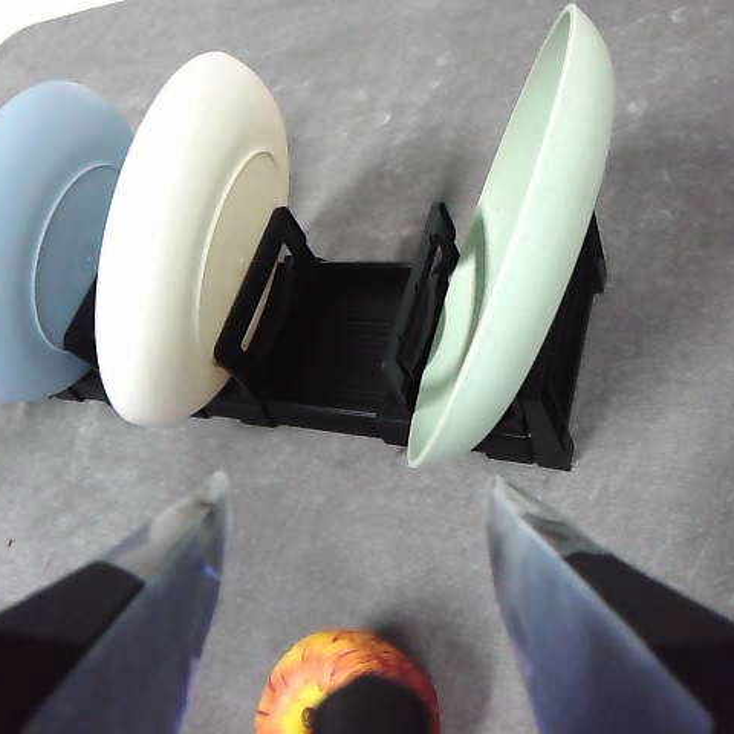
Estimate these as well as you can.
The approach depth from the fingertips to the blue plate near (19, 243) is about 10 inches.
Pointing the fingers straight at the apple calls for a shift of 0 inches to the left and 5 inches down.
In this image, the depth of the apple is roughly 11 inches.
For the fingers to line up with the blue plate, the hand should shift 7 inches to the left.
